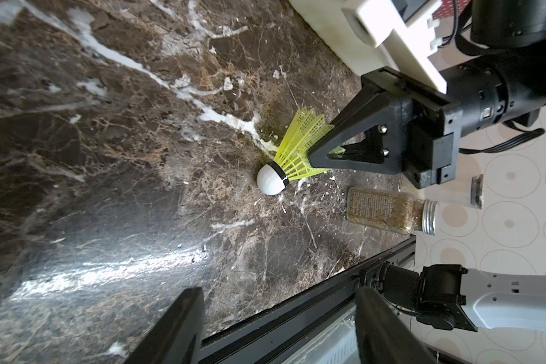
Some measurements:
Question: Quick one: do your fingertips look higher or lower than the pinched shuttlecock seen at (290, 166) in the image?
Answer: In the image, the fingertips appear lower than the pinched shuttlecock seen at (290, 166).

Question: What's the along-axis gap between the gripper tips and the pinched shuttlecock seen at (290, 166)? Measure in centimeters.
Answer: Approx. 13.5 centimeters.

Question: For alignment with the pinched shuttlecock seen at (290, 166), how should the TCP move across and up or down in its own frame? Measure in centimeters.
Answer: Go 1.1 centimeters to the right and 2.2 centimeters down.

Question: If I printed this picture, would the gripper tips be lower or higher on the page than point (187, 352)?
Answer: The gripper tips are higher in the picture.

